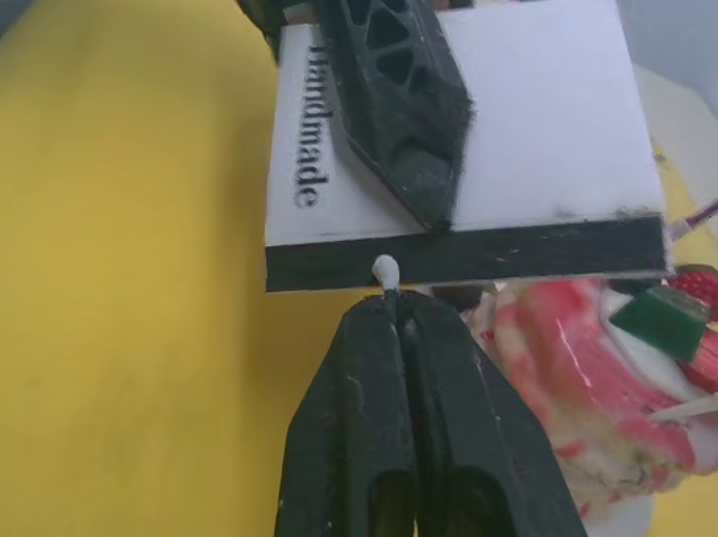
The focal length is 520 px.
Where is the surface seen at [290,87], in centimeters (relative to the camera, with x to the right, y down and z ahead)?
(-1.6, -4.2, 11.8)

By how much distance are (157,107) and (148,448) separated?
146mm

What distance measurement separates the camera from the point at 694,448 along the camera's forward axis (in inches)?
5.57

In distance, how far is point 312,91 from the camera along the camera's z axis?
0.384ft

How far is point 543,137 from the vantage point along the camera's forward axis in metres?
0.104

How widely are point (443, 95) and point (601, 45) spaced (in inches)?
1.50

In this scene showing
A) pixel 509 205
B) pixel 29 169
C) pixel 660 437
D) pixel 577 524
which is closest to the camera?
pixel 577 524

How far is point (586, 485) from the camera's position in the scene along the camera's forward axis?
0.514ft

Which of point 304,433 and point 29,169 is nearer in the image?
point 304,433

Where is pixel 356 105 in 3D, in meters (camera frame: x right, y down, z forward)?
(-0.001, -0.035, 0.110)

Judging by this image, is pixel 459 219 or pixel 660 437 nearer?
pixel 459 219

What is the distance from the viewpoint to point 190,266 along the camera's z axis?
182mm

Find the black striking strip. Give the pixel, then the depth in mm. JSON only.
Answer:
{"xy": [482, 254], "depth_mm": 98}

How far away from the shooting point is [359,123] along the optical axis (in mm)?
109

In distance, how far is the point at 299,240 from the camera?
10.6 centimetres

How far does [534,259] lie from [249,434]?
105 mm

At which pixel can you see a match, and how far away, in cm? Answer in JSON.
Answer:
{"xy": [386, 270], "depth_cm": 10.1}

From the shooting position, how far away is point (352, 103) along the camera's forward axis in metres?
0.110

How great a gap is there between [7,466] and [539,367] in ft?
0.488
